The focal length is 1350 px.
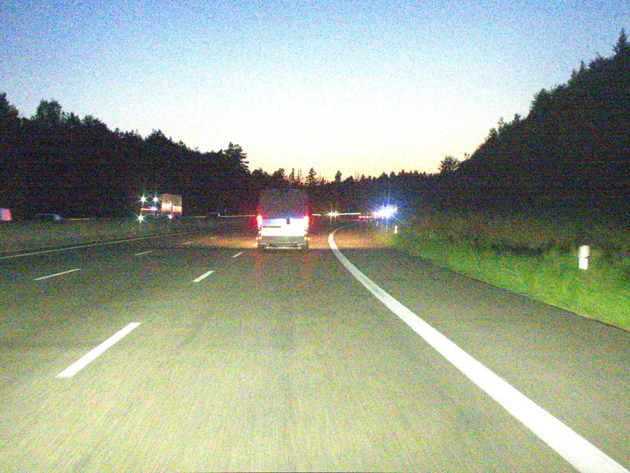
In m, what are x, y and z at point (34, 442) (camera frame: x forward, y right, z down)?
(8.98, -1.87, 1.37)

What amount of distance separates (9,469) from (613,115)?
6488 centimetres

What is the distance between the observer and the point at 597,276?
953 inches

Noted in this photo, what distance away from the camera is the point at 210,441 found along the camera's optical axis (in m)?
9.13

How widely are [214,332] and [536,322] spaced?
4.98m

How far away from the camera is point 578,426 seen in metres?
10.0

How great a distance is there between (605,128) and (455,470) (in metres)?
64.5

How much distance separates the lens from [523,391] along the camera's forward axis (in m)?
12.0

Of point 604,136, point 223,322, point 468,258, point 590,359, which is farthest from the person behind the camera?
point 604,136

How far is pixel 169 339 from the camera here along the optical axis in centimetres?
1614

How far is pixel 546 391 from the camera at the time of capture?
39.3ft

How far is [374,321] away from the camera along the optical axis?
19189 mm

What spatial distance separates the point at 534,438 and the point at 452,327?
900cm

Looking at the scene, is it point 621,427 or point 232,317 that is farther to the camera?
point 232,317

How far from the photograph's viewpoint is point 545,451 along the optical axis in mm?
8900

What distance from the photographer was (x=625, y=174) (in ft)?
166

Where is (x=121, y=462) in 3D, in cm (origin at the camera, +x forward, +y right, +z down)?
(828, -119, 138)

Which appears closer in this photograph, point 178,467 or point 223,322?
point 178,467

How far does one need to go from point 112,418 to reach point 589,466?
3.61m

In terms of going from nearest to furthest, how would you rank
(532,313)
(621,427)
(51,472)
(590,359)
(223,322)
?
(51,472)
(621,427)
(590,359)
(223,322)
(532,313)

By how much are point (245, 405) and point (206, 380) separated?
5.11ft

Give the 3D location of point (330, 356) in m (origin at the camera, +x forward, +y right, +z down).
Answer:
(14.66, 0.16, 1.29)

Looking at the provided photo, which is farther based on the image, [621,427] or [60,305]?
[60,305]
